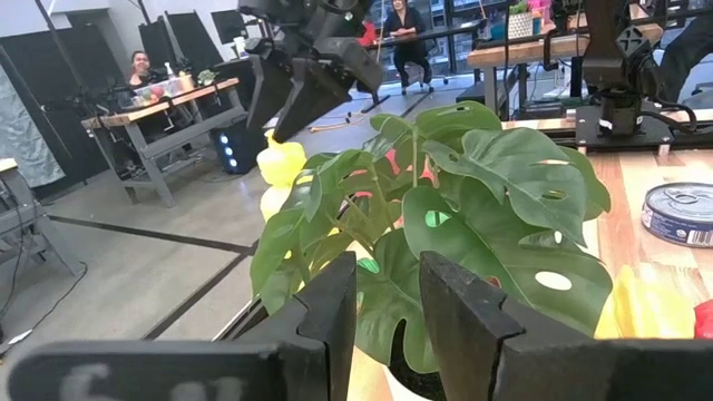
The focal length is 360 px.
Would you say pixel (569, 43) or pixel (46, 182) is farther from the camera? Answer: pixel (46, 182)
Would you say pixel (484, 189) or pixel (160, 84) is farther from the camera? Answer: pixel (160, 84)
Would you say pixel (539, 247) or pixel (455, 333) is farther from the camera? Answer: pixel (539, 247)
